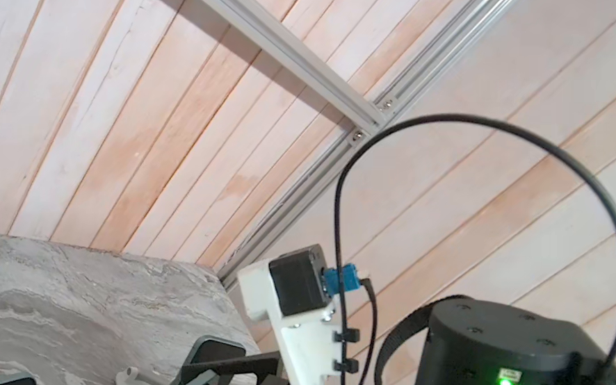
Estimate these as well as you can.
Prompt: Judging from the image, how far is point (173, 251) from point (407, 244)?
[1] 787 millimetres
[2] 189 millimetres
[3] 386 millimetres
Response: 3

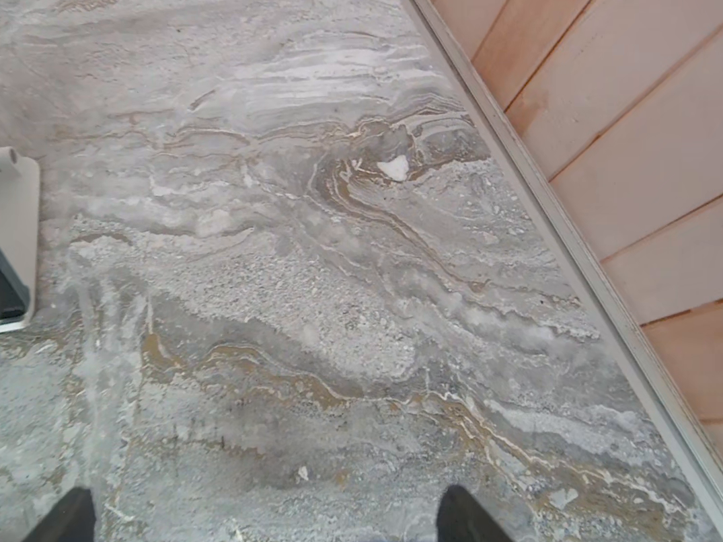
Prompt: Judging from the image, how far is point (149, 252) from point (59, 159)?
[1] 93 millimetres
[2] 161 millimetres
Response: 1

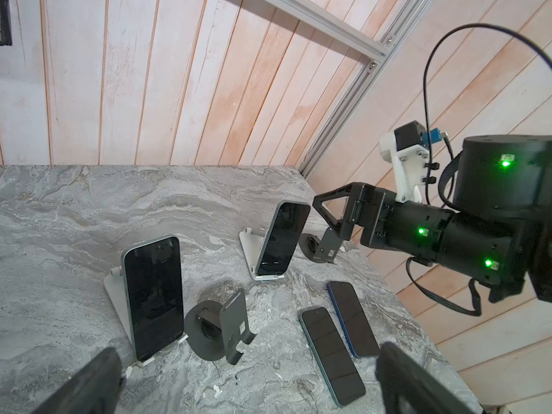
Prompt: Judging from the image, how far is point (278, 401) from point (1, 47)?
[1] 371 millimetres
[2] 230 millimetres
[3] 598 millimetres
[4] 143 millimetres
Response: 3

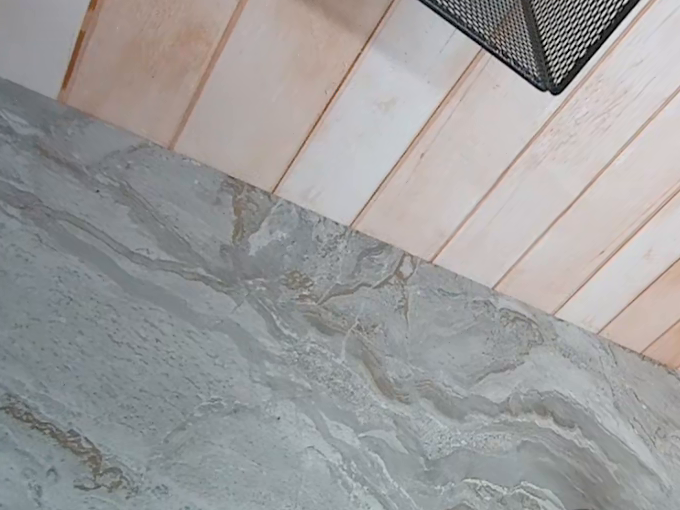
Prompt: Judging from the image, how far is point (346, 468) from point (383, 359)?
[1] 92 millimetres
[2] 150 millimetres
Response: 1

